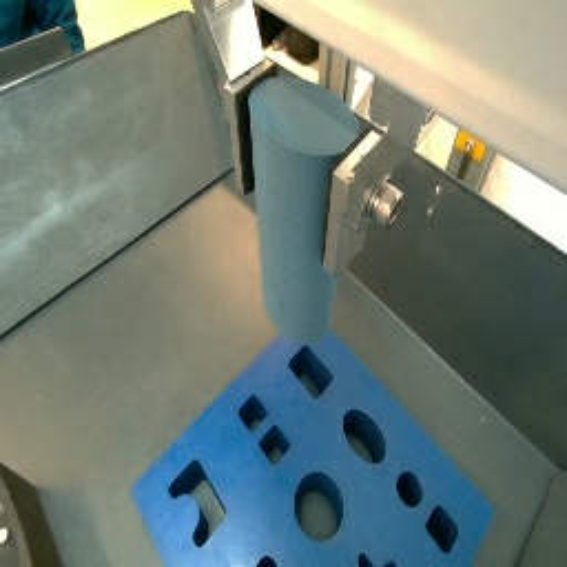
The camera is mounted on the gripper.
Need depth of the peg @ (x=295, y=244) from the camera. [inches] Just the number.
5.4
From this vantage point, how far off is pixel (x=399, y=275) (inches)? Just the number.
17.1
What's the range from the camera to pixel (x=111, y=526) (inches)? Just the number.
13.3
